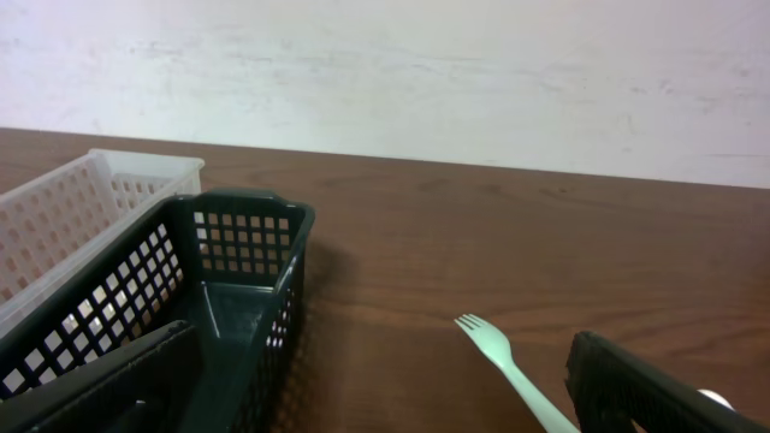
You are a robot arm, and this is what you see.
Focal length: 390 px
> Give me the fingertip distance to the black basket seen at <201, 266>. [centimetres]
29.7 centimetres
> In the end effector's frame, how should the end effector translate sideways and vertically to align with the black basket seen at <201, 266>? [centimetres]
16.1 centimetres left, 11.4 centimetres down
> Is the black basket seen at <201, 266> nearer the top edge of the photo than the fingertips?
yes
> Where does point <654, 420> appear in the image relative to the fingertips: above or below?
below
